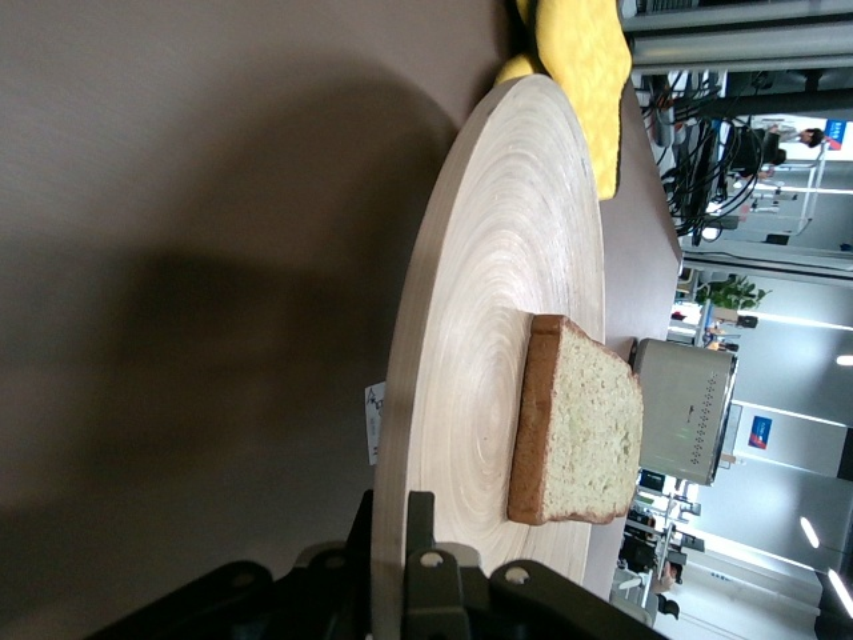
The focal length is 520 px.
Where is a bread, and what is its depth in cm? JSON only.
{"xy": [576, 459], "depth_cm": 29.6}
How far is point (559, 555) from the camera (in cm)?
31.9
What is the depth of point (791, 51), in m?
0.433
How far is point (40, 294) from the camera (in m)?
0.118
